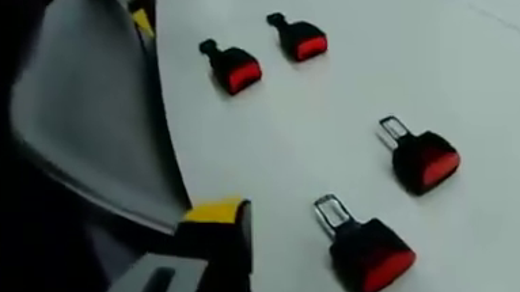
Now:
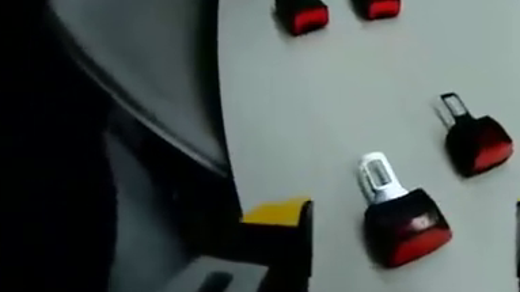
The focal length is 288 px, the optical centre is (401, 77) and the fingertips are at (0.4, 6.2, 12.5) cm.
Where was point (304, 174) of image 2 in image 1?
[268, 225]
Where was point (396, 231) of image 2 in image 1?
[362, 262]
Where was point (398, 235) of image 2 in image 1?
[365, 266]
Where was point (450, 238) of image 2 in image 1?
[414, 259]
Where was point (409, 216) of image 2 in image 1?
[371, 246]
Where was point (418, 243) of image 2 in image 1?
[386, 270]
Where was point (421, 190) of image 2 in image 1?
[376, 220]
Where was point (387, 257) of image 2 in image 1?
[360, 287]
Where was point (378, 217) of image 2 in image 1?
[343, 253]
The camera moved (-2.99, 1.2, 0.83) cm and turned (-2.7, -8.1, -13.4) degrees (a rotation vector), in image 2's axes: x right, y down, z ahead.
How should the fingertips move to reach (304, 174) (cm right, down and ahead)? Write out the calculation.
Match in image 1: (268, 225)
Lens distortion: too large to triangulate
Depth by eye ≈ 21.0 cm
Right of the camera ≈ -7.7 cm
Down from the camera ≈ 7.7 cm
From the fingertips = (right, down, depth) - fingertips = (-7.7, 7.7, 21.0) - (0.4, 6.2, 12.5) = (-8.1, 1.5, 8.5) cm
Between the fingers? no
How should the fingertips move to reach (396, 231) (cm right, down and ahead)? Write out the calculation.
Match in image 1: (362, 262)
Lens distortion: too large to triangulate
Depth by eye ≈ 16.8 cm
Right of the camera ≈ -0.4 cm
Down from the camera ≈ 10.0 cm
From the fingertips = (right, down, depth) - fingertips = (-0.4, 10.0, 16.8) - (0.4, 6.2, 12.5) = (-0.8, 3.8, 4.3) cm
Between the fingers? no
